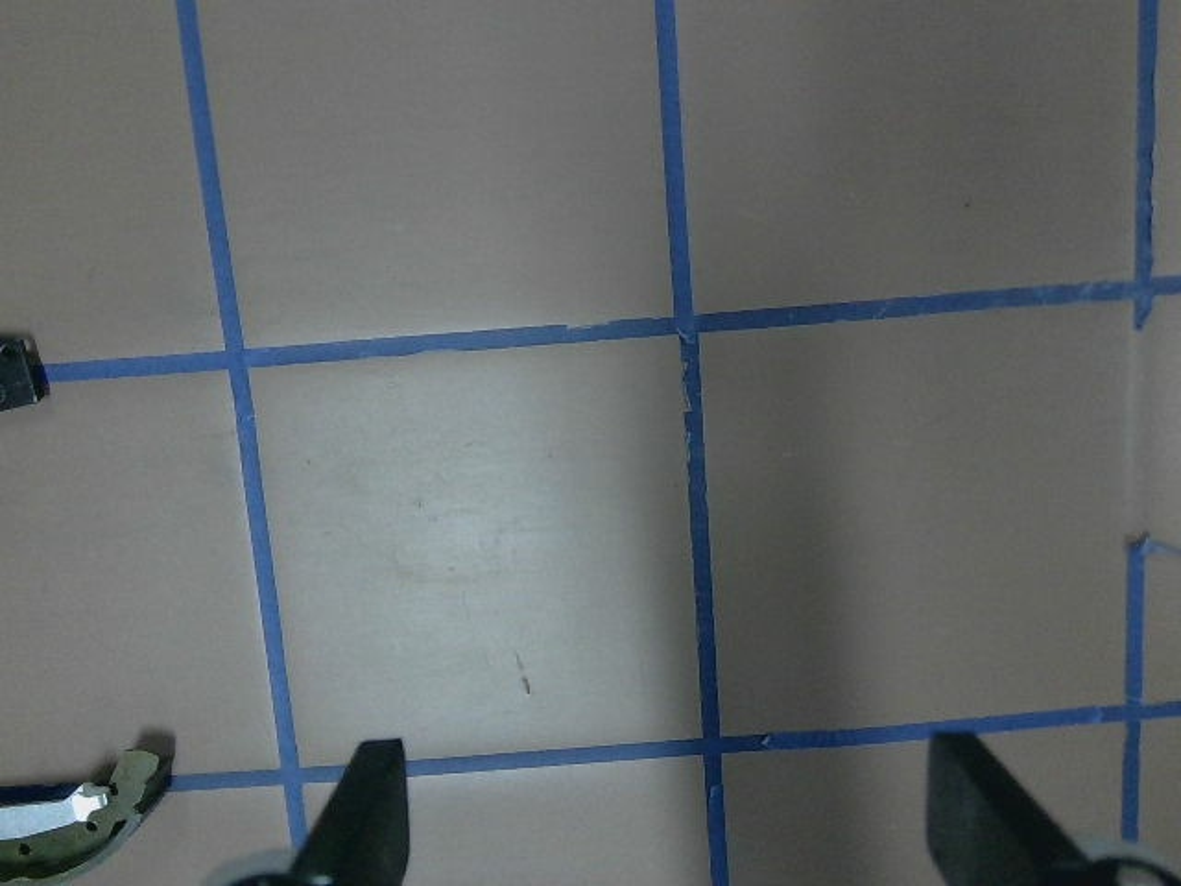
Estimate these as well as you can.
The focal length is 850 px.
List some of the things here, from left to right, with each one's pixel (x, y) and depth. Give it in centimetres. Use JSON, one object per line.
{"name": "small black box", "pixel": [21, 379], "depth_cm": 44.3}
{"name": "green metal curved tool", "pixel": [96, 820], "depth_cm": 46.8}

